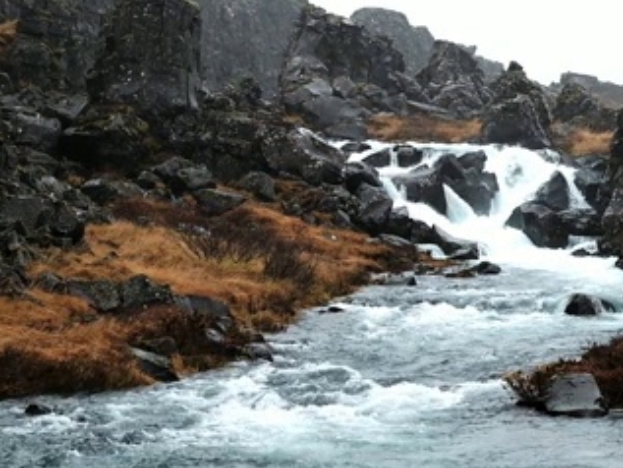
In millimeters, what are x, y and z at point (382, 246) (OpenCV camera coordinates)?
(4466, 797, 58645)

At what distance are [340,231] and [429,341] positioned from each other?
2788cm

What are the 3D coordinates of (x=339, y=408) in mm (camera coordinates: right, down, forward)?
(726, 4516, 24479)

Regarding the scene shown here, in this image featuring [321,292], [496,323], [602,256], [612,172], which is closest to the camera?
[496,323]

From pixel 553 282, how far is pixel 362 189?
24622 mm

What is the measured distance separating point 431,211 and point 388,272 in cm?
2067

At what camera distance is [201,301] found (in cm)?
3491

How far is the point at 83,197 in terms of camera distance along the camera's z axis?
168 feet

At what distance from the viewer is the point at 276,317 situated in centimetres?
3777

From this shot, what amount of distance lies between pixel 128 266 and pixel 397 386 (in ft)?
53.8

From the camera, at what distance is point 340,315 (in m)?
40.0

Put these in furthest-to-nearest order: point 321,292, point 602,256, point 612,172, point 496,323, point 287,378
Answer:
1. point 612,172
2. point 602,256
3. point 321,292
4. point 496,323
5. point 287,378

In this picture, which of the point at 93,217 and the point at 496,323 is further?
the point at 93,217

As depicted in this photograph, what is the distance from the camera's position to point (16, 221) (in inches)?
1530

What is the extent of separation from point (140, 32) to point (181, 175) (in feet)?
50.8

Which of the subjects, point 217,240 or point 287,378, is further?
point 217,240

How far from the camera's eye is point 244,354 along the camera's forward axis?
30.8m

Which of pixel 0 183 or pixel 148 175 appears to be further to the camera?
pixel 148 175

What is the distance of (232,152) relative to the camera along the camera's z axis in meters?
71.3

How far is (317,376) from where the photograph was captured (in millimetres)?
27950

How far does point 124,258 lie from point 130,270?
91.1 inches

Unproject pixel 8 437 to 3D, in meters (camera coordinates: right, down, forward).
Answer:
(-6.66, 4.47, 21.13)

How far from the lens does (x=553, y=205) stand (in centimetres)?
7590
